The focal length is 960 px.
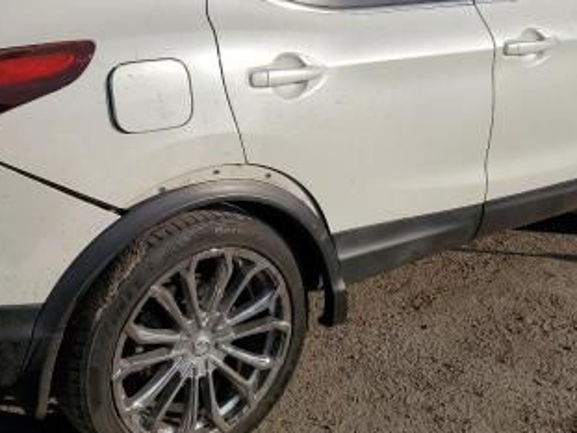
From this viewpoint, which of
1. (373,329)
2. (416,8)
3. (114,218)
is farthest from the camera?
(373,329)

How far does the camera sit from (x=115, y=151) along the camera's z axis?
2421 millimetres

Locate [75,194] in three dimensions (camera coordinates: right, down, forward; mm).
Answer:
(-536, -56, 2404)

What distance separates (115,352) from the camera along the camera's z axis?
2609 mm

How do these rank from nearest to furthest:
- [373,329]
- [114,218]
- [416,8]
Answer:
[114,218]
[416,8]
[373,329]

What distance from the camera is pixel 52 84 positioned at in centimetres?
234

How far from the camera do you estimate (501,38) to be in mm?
3247

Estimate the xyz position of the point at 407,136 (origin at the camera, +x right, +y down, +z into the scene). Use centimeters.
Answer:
(37, -25, 305)

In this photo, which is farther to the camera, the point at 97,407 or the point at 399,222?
the point at 399,222

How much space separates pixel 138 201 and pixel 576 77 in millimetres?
1801

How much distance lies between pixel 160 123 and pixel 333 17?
697 mm

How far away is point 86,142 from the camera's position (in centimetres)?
237

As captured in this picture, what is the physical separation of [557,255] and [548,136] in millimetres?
976

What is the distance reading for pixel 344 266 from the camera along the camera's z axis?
3.08 metres

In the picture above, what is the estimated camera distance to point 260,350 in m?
2.98

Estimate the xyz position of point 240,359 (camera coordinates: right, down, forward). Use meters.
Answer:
(-0.15, 0.43, 2.90)

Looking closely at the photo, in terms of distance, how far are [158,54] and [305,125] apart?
1.68 feet

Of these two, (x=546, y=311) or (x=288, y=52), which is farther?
(x=546, y=311)

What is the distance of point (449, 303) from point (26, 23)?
218cm

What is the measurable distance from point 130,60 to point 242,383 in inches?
41.7

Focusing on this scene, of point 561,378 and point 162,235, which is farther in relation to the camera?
point 561,378

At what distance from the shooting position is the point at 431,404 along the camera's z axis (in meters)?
3.24

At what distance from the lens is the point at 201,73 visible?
2529 millimetres
